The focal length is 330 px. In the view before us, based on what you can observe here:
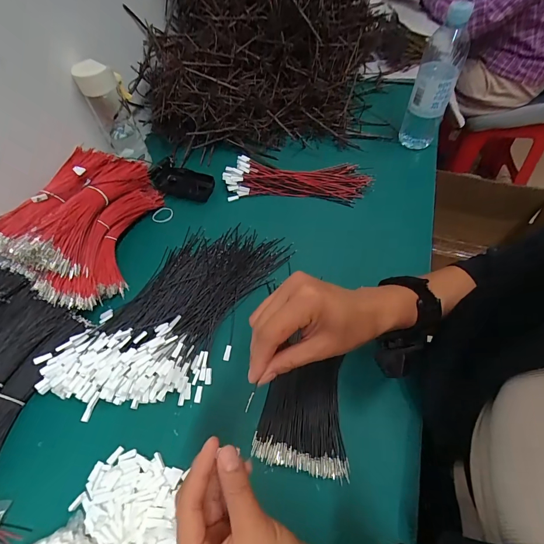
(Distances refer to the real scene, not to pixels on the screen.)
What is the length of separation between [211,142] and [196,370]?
448 millimetres

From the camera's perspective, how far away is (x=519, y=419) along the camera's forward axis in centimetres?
26.0

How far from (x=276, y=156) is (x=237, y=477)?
57.5 cm

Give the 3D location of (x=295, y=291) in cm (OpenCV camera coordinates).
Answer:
(1.8, 1.5, 25.6)

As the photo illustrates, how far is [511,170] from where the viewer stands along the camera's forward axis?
1752 mm

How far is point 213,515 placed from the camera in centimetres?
24.8

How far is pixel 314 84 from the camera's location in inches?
26.16

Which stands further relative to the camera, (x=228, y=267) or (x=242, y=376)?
(x=228, y=267)

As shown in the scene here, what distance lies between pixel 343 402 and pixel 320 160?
1.485 ft

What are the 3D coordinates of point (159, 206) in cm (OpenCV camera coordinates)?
(-20.2, -11.7, 59.4)

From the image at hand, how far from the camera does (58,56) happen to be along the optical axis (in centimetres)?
49.5

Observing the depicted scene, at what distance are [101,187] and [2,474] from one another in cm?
38.3

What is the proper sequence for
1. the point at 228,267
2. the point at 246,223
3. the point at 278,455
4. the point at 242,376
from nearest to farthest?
the point at 278,455, the point at 242,376, the point at 228,267, the point at 246,223

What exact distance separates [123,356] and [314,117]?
1.866 ft

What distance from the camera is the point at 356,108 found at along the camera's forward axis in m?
0.731

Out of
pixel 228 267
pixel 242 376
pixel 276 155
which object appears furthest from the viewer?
pixel 276 155

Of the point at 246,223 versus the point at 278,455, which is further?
the point at 246,223

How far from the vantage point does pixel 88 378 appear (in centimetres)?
40.2

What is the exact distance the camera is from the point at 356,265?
0.622 m

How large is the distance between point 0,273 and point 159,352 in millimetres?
245

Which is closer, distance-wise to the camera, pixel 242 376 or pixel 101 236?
pixel 242 376

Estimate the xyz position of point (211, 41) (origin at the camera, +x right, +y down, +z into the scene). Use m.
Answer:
(-0.106, -0.404, 0.580)

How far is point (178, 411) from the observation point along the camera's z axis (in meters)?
0.397
